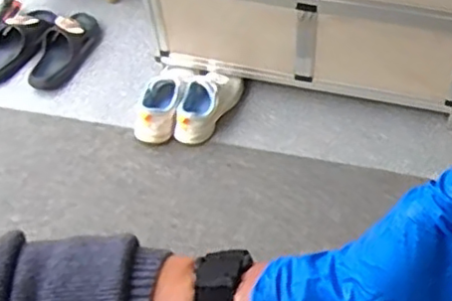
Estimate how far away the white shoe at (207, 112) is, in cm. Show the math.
Opposite edges: (223, 74), (187, 145)
Physical span across the line of sight ~ 20.9 cm
Span in pixels = sqrt((223 - 187)**2 + (145 - 74)**2) = 80 px
Focal length ~ 630 px
Distance from the camera = focal length * physical span / span in pixels = 630 * 20.9 / 80 = 164.6 cm
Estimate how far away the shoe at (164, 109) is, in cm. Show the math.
Opposite edges: (173, 67), (148, 144)
Physical span across the line of sight ~ 21.3 cm
Span in pixels = sqrt((173 - 148)**2 + (144 - 67)**2) = 81 px
Distance from the camera = focal length * physical span / span in pixels = 630 * 21.3 / 81 = 165.7 cm
